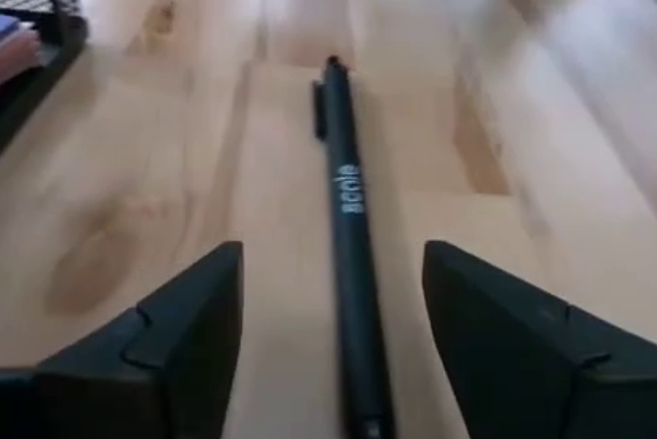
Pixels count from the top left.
Which one, up or down in the camera frame, makes the tool point straight at the black pen at (366, 404)?
Down
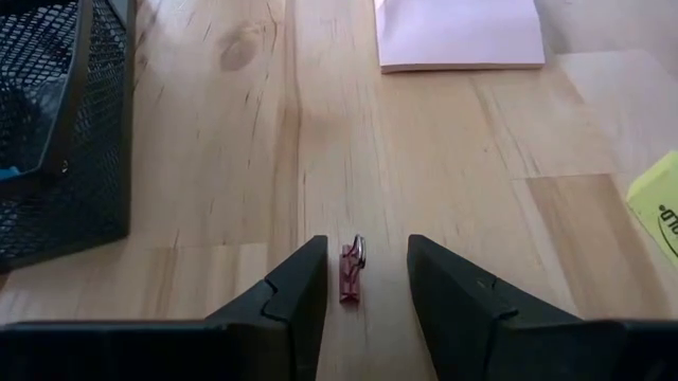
Which one, up or down in the camera frame, makes the tool point straight at the yellow highlighter?
Up
